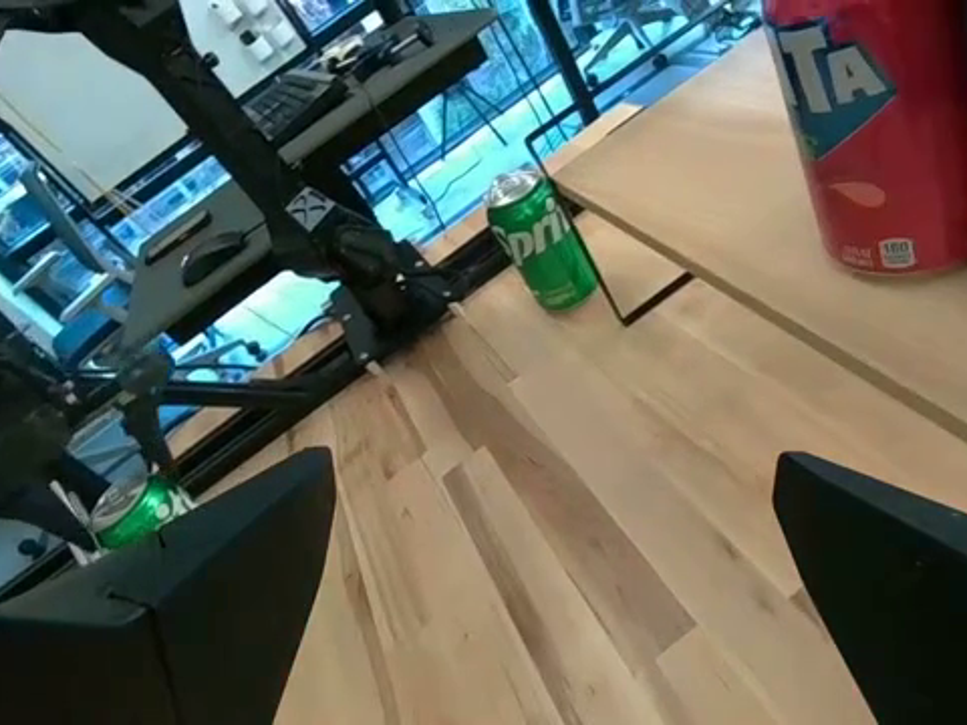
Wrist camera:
The red can near (x=871, y=53): how far in front of the fingers, along the direction the hand points?

12cm.

Is the red can near (x=871, y=53) sitting left or right of the fingertips?

Right.

In the image, to point at the red can near (x=871, y=53), up or down for the end effector?

Up.

